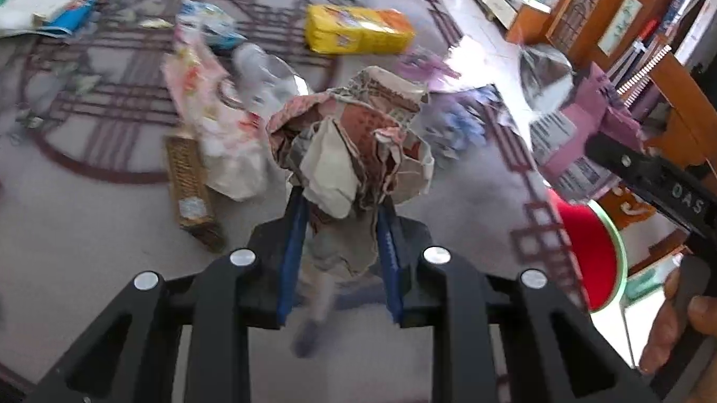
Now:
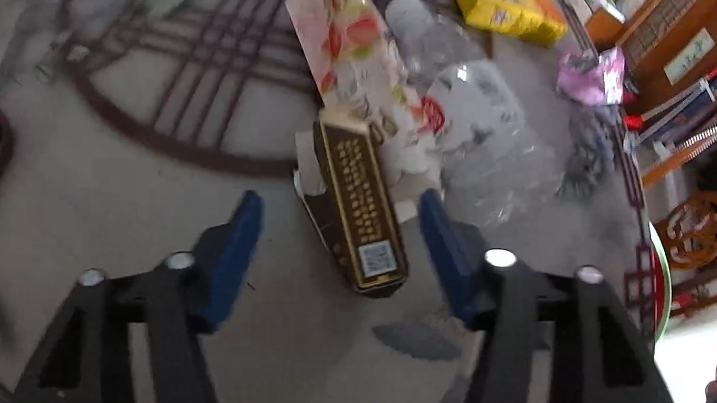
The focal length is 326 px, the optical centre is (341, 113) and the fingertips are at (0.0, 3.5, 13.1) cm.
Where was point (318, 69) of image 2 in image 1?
[183, 110]
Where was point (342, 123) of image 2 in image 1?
[179, 134]
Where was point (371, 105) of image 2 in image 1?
[194, 121]
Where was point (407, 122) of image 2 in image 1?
[212, 127]
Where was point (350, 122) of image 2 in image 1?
[186, 133]
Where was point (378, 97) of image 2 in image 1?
[197, 116]
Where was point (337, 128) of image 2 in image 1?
[176, 137]
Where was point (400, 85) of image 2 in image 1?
[215, 108]
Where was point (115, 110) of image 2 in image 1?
[63, 156]
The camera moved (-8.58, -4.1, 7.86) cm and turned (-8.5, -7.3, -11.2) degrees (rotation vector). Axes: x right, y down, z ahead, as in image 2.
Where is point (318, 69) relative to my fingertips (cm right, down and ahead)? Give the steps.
Same point in image 1: (183, 110)
Lens distortion: too large to triangulate
Estimated depth: about 20.3 cm
Right of the camera = (x - centre x) * depth / focal length = (318 - 341) * 20.3 / 326 = -1.4 cm
Down from the camera = (y - centre y) * depth / focal length = (69 - 113) * 20.3 / 326 = -2.7 cm
Offset = (right, down, depth) - fingertips = (-1.4, -2.7, 20.3) - (0.0, 3.5, 13.1) = (-1.4, -6.2, 7.2) cm
Between the fingers? no
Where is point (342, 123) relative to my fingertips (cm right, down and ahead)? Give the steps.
Same point in image 1: (179, 134)
Lens distortion: too large to triangulate
Estimated depth: about 14.1 cm
Right of the camera = (x - centre x) * depth / focal length = (342 - 341) * 14.1 / 326 = 0.0 cm
Down from the camera = (y - centre y) * depth / focal length = (123 - 113) * 14.1 / 326 = 0.4 cm
Offset = (right, down, depth) - fingertips = (0.0, 0.4, 14.1) - (0.0, 3.5, 13.1) = (0.0, -3.1, 1.0) cm
Between the fingers? no
